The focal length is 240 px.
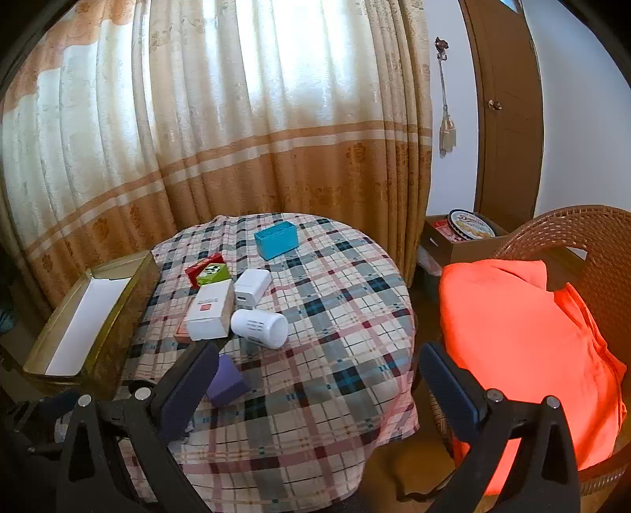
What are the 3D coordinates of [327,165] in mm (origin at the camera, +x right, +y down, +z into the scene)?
(31, -355, 752)

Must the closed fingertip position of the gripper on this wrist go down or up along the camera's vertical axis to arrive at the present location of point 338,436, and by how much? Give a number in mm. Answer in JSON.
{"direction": "down", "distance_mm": 83}

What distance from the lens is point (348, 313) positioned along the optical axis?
254mm

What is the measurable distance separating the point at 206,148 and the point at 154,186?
20.8 centimetres

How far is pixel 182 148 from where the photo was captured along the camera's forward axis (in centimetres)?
56.1

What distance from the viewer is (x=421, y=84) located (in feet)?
1.92

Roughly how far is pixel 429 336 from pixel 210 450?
0.98 m

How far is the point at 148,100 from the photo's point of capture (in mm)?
449

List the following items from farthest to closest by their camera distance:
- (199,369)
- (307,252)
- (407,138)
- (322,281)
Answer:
(407,138) → (307,252) → (322,281) → (199,369)

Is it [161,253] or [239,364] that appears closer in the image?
[239,364]

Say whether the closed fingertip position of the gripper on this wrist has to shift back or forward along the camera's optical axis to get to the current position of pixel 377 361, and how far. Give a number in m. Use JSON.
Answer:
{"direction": "forward", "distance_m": 0.067}

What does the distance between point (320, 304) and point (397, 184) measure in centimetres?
66.7

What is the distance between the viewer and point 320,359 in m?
0.21

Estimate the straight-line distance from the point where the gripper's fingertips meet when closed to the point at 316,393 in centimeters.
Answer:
8.0

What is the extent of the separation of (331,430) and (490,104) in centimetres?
147.1

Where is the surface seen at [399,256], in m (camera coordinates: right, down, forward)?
(0.332, -0.062, 0.949)

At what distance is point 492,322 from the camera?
13.49 inches

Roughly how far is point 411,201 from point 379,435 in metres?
0.84

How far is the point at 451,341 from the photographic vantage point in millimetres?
352

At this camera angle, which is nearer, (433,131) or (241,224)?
(241,224)

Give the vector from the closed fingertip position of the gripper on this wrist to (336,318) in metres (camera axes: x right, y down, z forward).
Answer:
(0.018, 0.013, 0.123)

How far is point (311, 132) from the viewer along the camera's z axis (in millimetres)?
689

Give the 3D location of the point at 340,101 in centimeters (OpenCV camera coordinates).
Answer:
(7.6, -56.3, 65.4)

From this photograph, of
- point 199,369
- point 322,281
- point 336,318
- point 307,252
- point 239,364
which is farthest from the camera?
point 307,252

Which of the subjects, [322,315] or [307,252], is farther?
[307,252]

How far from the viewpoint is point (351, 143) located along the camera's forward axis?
0.77 meters

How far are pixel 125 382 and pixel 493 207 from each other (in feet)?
5.30
